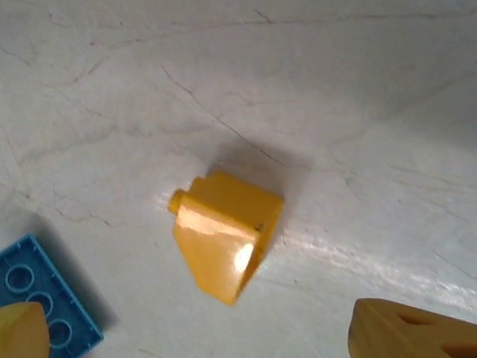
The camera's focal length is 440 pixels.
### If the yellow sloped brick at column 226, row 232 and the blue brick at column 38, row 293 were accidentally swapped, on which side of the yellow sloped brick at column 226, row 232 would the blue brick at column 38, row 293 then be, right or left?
Right

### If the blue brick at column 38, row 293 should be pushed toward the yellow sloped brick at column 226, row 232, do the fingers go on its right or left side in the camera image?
Left

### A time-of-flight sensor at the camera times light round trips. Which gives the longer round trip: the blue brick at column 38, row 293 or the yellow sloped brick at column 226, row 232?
The blue brick

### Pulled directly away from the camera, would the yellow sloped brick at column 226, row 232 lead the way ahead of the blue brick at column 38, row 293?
No

